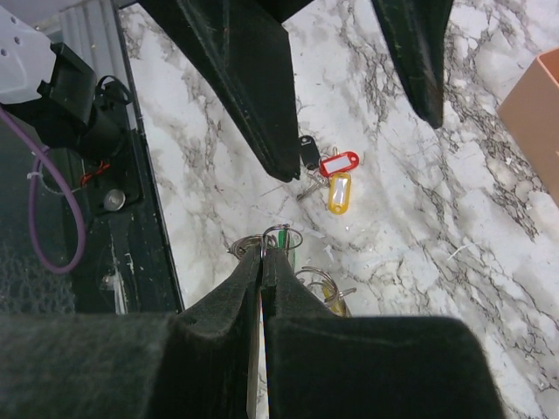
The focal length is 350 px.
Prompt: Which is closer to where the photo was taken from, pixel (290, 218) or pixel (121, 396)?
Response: pixel (121, 396)

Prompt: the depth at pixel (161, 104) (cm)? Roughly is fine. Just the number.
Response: 48

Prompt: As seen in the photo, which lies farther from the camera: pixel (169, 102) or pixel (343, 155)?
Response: pixel (169, 102)

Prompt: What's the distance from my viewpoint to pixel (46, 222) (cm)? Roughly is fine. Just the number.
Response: 45

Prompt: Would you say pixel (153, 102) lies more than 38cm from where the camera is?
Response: yes

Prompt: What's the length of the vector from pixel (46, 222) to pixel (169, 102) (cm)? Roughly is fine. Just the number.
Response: 23

